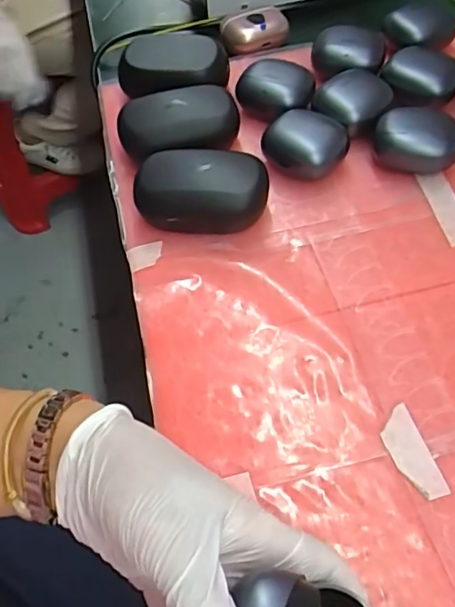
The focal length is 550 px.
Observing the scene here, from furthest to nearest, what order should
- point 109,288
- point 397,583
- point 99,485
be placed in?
1. point 109,288
2. point 397,583
3. point 99,485

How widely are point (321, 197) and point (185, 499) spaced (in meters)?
0.235

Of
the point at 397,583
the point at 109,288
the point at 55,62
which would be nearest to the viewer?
the point at 397,583

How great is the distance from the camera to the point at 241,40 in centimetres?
46.5

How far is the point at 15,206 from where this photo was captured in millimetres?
1292

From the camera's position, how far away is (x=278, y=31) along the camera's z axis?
1.541 ft

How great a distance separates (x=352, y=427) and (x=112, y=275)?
3.542 feet

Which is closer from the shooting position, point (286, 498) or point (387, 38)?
point (286, 498)

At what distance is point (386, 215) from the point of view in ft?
1.192

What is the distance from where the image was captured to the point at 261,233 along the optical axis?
0.360 m

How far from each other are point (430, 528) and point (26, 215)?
4.035ft

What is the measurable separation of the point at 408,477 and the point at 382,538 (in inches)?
1.27

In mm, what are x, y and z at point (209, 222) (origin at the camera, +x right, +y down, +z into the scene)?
(-11, -53, 352)

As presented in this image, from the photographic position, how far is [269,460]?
282 mm

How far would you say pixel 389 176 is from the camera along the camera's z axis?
38.2 cm

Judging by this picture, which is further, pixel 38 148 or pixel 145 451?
pixel 38 148

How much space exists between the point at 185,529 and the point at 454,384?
0.562 ft

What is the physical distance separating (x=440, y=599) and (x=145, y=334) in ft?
0.653

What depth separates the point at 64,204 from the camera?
50.27 inches

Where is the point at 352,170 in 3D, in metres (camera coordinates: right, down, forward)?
(0.089, -0.095, 0.386)

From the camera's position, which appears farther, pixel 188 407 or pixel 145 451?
pixel 188 407

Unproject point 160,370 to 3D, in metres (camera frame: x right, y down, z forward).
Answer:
(-0.038, 0.038, 0.315)

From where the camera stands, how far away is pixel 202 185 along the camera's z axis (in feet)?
1.117
